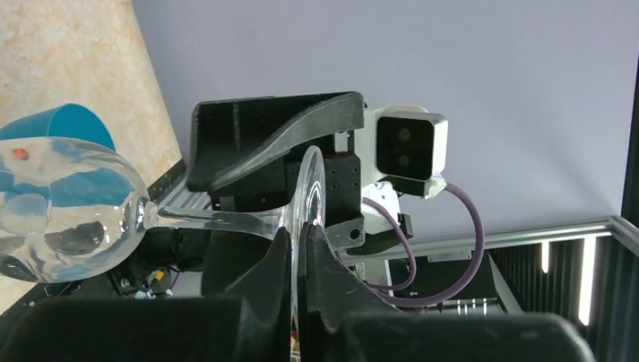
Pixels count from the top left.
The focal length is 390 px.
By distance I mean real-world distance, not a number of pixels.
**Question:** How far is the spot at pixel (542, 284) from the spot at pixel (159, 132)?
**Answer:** 166.3 in.

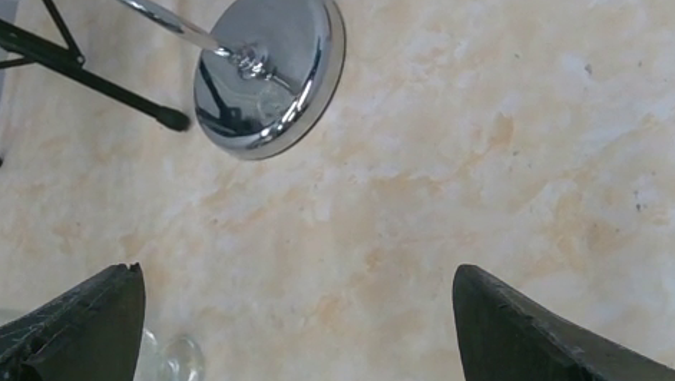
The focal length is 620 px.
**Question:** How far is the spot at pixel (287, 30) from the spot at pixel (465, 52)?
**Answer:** 5.8 in.

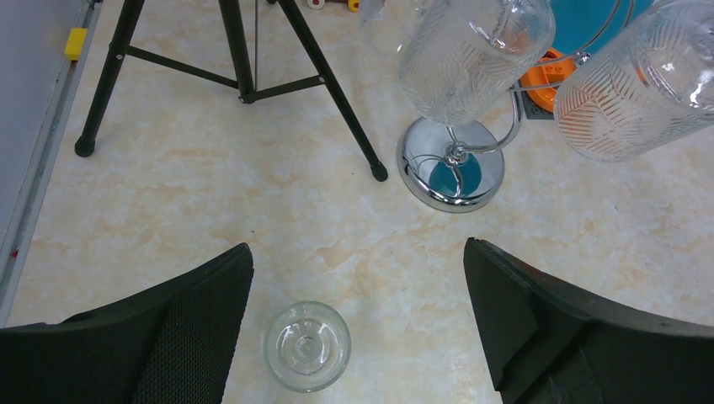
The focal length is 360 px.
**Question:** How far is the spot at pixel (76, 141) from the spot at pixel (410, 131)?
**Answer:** 15.8 in.

